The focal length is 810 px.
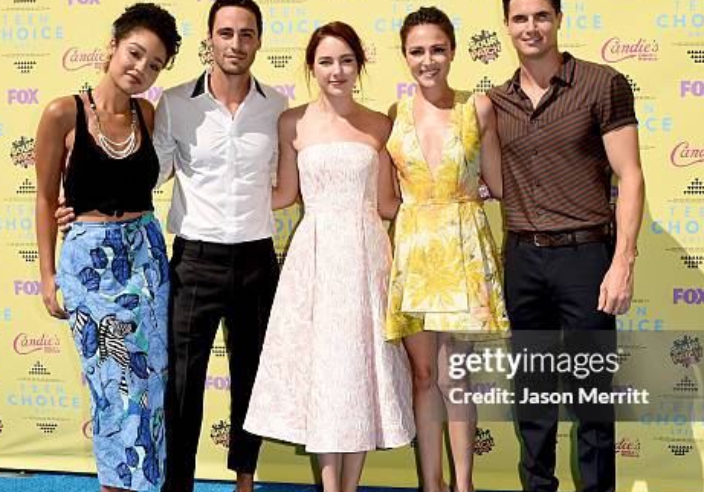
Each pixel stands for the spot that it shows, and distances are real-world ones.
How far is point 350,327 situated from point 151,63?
4.11 ft

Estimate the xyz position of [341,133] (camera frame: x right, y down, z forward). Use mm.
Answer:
(-43, -454, 3294)

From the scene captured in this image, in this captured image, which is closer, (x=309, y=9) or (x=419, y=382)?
(x=419, y=382)

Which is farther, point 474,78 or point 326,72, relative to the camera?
point 474,78

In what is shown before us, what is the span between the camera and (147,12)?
3049 millimetres

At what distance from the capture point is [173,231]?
3.38 meters

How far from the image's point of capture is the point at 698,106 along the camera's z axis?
3.97 meters

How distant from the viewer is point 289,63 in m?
4.21

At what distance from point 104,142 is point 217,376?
1776mm

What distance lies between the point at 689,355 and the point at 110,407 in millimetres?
2811

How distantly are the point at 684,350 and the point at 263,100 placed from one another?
2439 millimetres

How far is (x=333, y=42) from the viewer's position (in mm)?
3191

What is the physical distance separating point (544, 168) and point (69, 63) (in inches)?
103

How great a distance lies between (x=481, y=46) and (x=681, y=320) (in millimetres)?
1693

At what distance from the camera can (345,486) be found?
3.36m

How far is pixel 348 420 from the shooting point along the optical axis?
3.13m

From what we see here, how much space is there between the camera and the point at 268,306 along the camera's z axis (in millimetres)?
3418

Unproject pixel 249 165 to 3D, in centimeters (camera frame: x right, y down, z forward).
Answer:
(-42, -33, 332)

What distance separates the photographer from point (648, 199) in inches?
159

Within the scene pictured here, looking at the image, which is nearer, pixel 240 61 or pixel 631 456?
pixel 240 61

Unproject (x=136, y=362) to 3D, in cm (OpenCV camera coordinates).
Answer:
(-82, 44, 306)
